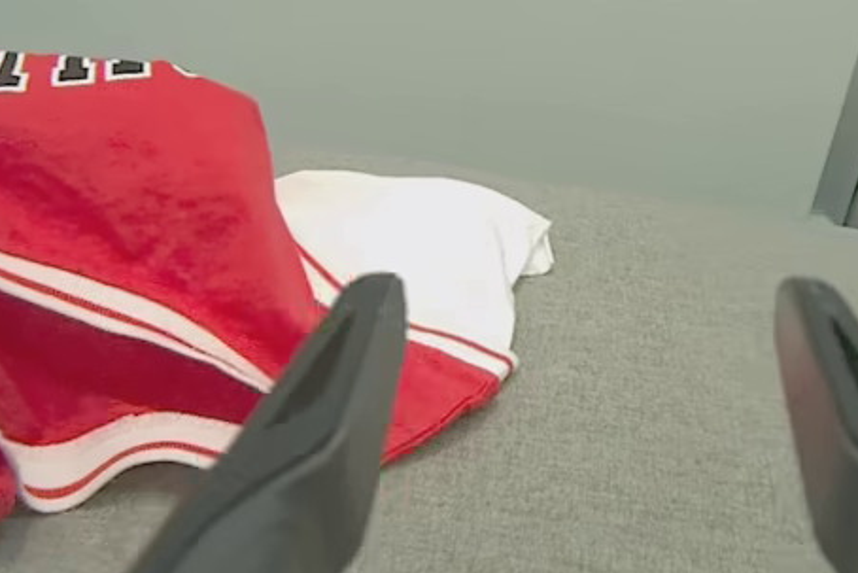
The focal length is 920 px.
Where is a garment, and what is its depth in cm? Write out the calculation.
Pixel: (27, 275)
Endpoints: (62, 507), (106, 59)
Size in pixels = √((106 - 62)² + (507 - 59)²) = 450 px
Physical size ≈ 13.3 cm
Depth = focal length × physical size / size in pixels = 920 × 13.3 / 450 = 27.2 cm
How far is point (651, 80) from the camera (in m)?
0.754
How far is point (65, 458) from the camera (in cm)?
25.5
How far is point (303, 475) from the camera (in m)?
0.077
